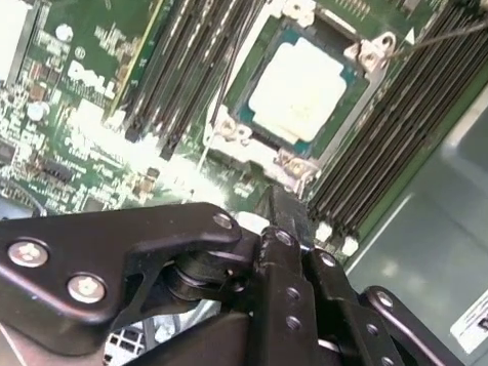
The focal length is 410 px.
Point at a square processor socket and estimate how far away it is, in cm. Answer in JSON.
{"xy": [295, 97], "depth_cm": 22.3}
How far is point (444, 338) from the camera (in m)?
0.18
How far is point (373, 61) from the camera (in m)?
0.22
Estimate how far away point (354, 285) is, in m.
0.27
